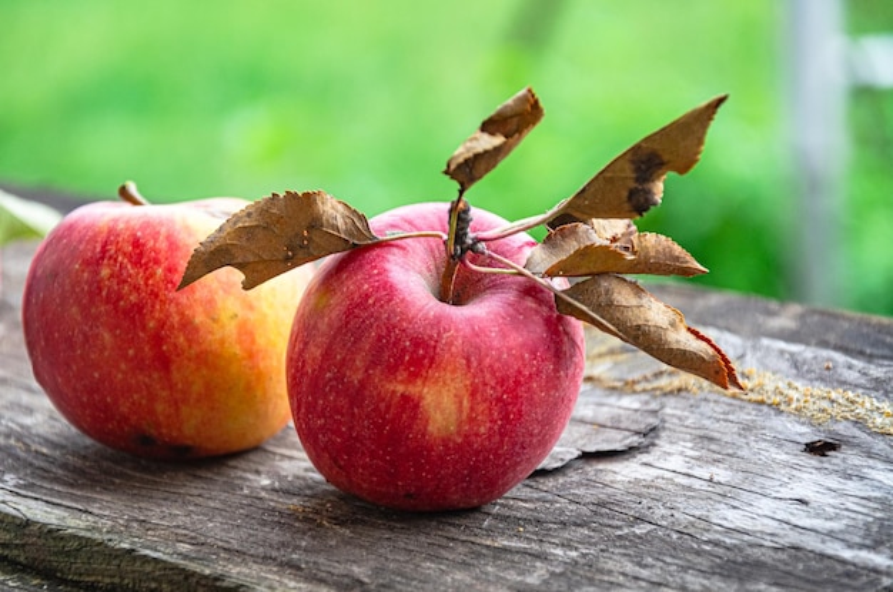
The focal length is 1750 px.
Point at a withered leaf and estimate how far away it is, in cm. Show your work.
Location: (280, 237)
Edge pixels: (189, 261), (363, 214)
Size in the image = √((363 - 189)² + (261 - 214)²) = 180 px
Real size ≈ 4.7 cm
Depth = focal length × real size / size in the image = 1750 × 4.7 / 180 = 45.7 cm
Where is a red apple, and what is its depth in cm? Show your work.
Location: (430, 370)
Edge pixels: (293, 327), (569, 415)
Size in the image = √((569 - 293)² + (415 - 327)²) = 290 px
Real size ≈ 7.4 cm
Depth = focal length × real size / size in the image = 1750 × 7.4 / 290 = 44.7 cm
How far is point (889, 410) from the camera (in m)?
0.514
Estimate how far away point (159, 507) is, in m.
0.477
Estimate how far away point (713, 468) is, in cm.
48.9
